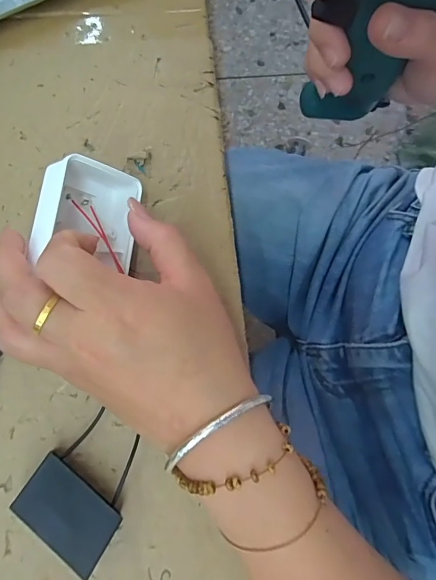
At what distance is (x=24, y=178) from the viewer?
0.239 metres

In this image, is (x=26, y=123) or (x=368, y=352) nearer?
(x=26, y=123)

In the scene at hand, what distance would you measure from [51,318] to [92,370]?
0.028m

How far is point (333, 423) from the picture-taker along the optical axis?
39.9 cm

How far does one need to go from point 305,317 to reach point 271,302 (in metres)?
0.044

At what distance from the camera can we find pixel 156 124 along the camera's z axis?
25.5 centimetres

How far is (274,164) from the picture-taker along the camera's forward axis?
0.434m

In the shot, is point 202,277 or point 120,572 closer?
point 202,277

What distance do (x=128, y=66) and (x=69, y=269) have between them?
6.92 inches

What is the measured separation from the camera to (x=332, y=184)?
0.432 meters

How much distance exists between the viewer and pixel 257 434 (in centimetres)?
20.4

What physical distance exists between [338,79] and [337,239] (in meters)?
0.213

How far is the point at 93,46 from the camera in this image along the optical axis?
0.249 metres

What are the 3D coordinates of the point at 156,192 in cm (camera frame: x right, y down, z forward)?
(-4.0, -6.4, 25.1)

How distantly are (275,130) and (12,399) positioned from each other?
1075 millimetres

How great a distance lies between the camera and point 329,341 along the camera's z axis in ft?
1.295

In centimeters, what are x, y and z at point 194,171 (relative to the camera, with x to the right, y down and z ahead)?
(-1.5, -8.0, 25.7)

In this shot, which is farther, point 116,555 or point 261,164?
point 261,164

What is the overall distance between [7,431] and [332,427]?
0.270 meters

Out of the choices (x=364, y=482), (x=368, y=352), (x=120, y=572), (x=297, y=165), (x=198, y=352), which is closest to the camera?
(x=198, y=352)

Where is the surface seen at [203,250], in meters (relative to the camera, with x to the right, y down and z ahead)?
(-0.010, -0.027, 0.252)

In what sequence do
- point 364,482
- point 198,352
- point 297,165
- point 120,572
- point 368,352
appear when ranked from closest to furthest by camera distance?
point 198,352
point 120,572
point 368,352
point 364,482
point 297,165

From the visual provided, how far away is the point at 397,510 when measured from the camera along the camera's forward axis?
392mm
